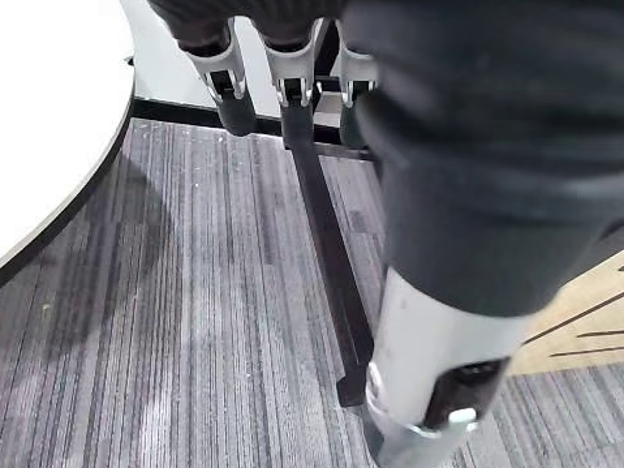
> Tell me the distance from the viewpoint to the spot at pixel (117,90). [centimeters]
36.2
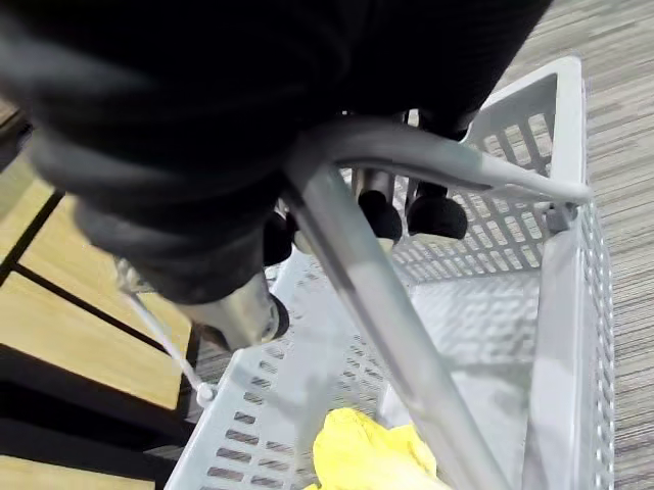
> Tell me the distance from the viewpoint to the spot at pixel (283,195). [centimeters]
7.1
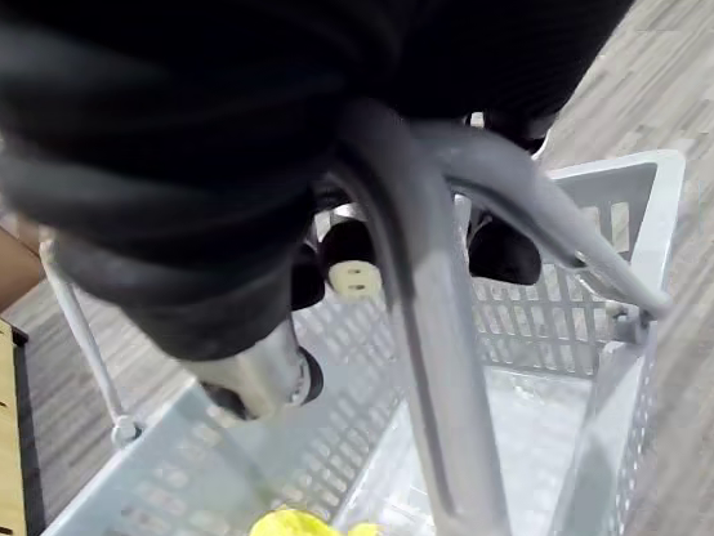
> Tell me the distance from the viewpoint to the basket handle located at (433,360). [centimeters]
6.0
